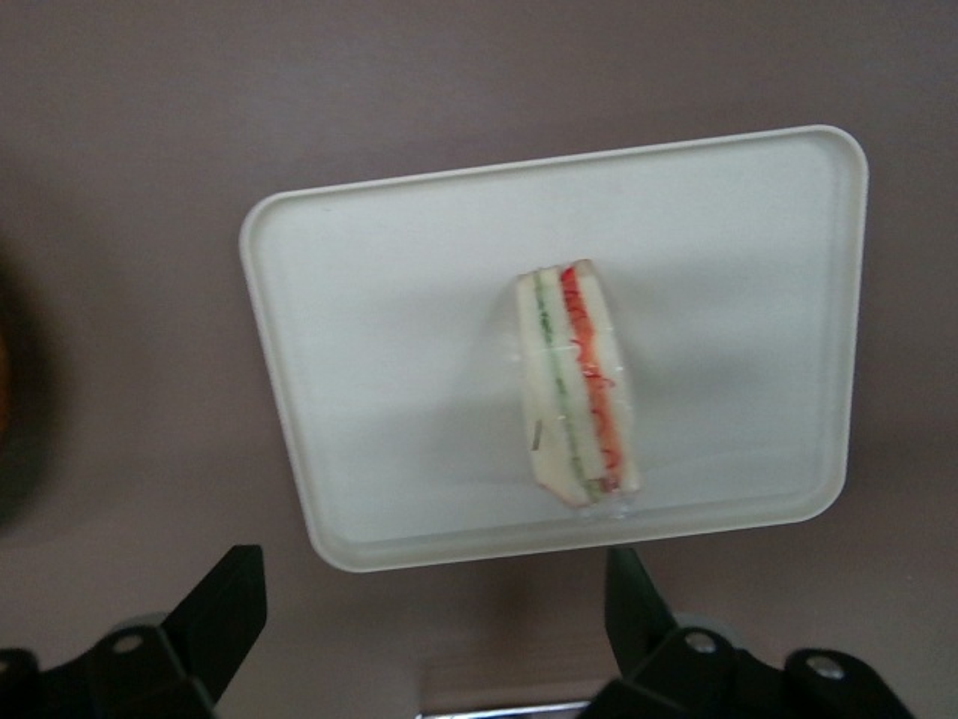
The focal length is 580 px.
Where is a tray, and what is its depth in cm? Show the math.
Position in the image: (391, 300)
Opposite edges: (273, 389), (856, 318)
Span in pixels = √((856 - 273)² + (389 - 318)²) = 587 px
Real span ≈ 38.6 cm
Depth = focal length · real span / span in pixels = 580 · 38.6 / 587 = 38.1 cm
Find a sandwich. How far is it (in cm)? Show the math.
Position in the image: (577, 381)
Opposite edges: (560, 266), (590, 506)
Span in pixels = √((590 - 560)² + (506 - 266)²) = 242 px
Real span ≈ 14.7 cm
Depth = focal length · real span / span in pixels = 580 · 14.7 / 242 = 35.2 cm
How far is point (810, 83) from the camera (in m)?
0.34
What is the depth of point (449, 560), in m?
0.43
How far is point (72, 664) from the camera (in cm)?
10.5
